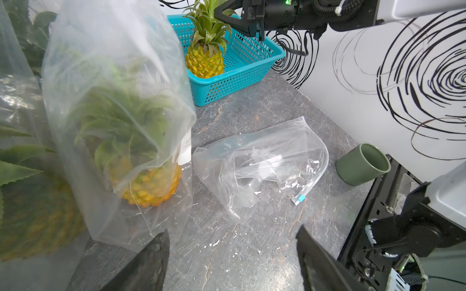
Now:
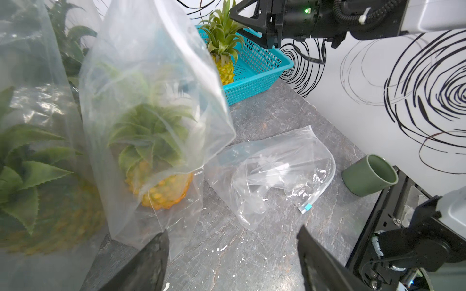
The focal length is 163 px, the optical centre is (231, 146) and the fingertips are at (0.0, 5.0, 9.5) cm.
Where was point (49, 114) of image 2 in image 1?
[14, 108]
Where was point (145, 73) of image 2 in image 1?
[116, 62]
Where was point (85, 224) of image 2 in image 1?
[65, 226]
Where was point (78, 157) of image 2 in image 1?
[49, 155]
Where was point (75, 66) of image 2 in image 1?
[40, 54]
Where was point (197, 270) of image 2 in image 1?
[189, 266]
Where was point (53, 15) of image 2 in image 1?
out of view
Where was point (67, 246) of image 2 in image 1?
[48, 250]
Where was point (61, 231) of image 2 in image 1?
[37, 235]
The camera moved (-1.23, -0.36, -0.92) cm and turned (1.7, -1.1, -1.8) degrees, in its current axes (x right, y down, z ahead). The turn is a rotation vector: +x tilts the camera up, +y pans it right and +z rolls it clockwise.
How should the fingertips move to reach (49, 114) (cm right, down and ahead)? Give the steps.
In image 1: (14, 108)
Lens distortion: small
Corrected for the turn = (14, 108) rotated by (-1.7, 1.1, 1.8) degrees = (25, 107)
Parallax in x = 25 - 49 = -24 px
Pixels from centre = 25 - 231 = -206 px
Depth = (focal length * move right - pixels from centre * move ahead) / parallax = (163 * (-1.23) - (-206) * (-0.92)) / (-24) = (-200.49 - 189.52) / (-24) = -390.01 / (-24) = 16.3 cm
Right of the camera = (x - centre x) * depth / focal length = (49 - 231) * 16.3 / 163 = -18.2 cm
Down from the camera = (y - centre y) * depth / focal length = (114 - 146) * 16.3 / 163 = -3.2 cm
From the fingertips = (right, down, depth) - fingertips = (-18.2, -3.2, 16.3) - (0.0, 5.0, 9.5) = (-18.2, -8.2, 6.8) cm
Between the fingers? no
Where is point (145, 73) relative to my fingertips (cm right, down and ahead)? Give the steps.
In image 1: (116, 62)
Lens distortion: small
Corrected for the turn = (116, 62) rotated by (-1.7, 1.1, 1.8) degrees = (125, 66)
Parallax in x = 125 - 145 = -20 px
Pixels from centre = 125 - 231 = -106 px
Depth = (focal length * move right - pixels from centre * move ahead) / parallax = (163 * (-1.23) - (-106) * (-0.92)) / (-20) = (-200.49 - 97.52) / (-20) = -298.01 / (-20) = 14.9 cm
Right of the camera ~ -7.9 cm
Down from the camera ~ -6.3 cm
From the fingertips = (right, down, depth) - fingertips = (-7.9, -6.3, 14.9) - (0.0, 5.0, 9.5) = (-7.9, -11.3, 5.4) cm
Between the fingers? no
